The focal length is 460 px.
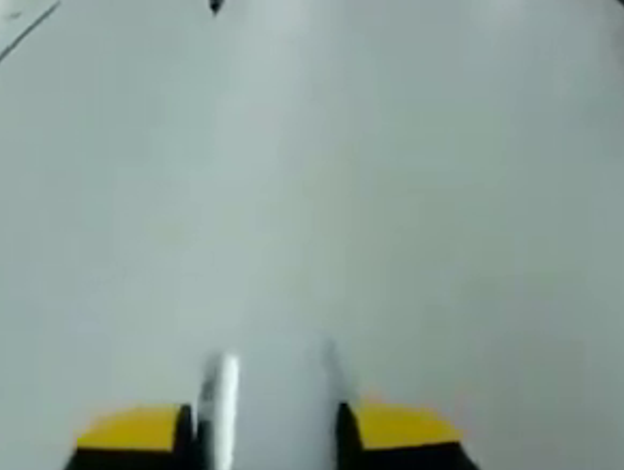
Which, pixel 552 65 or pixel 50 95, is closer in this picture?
pixel 50 95

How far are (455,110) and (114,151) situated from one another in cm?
18.2

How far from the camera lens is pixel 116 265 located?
0.560 ft

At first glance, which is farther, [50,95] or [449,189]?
[50,95]

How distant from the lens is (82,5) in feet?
1.057

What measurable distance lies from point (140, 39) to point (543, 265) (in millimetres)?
283

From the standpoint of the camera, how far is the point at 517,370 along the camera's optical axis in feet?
0.484

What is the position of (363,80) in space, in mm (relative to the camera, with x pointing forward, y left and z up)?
(246, -31, 87)

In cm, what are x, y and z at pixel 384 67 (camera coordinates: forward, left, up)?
(25.5, -4.5, 9.8)

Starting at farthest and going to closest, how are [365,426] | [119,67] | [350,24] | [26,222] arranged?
1. [350,24]
2. [119,67]
3. [26,222]
4. [365,426]

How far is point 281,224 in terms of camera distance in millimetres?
185

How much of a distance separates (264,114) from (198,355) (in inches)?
5.10

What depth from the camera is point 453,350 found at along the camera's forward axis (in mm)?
153

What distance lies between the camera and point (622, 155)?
0.215 meters

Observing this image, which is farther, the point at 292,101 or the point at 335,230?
the point at 292,101

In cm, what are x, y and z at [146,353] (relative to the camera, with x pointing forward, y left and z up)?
(15.0, 5.8, -4.3)

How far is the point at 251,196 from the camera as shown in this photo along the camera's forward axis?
7.61 inches

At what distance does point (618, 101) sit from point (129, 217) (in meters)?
0.308

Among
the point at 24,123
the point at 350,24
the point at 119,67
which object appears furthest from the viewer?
the point at 350,24

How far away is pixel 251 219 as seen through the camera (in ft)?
0.610

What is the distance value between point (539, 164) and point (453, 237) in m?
0.073

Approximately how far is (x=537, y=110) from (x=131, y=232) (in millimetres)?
228

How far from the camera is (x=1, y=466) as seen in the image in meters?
0.117
